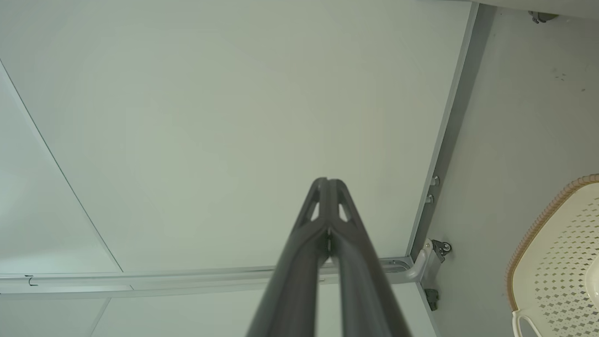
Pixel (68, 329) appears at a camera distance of 0.95 metres.
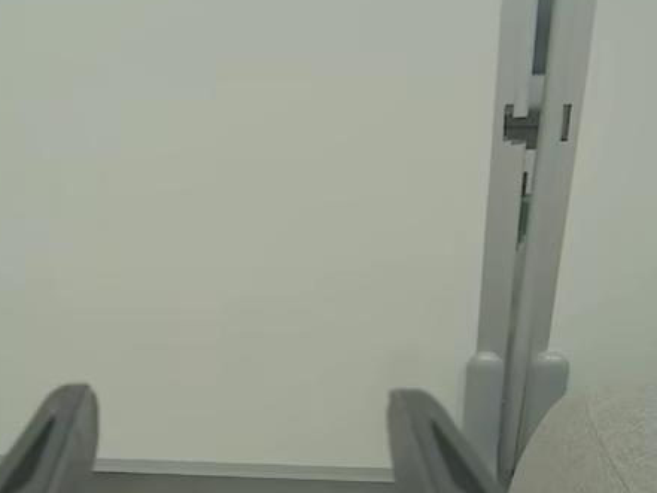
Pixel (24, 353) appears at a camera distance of 0.86 metres.
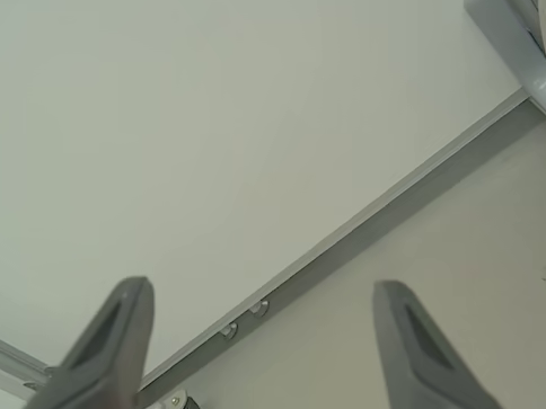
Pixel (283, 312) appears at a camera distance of 1.00 metres.
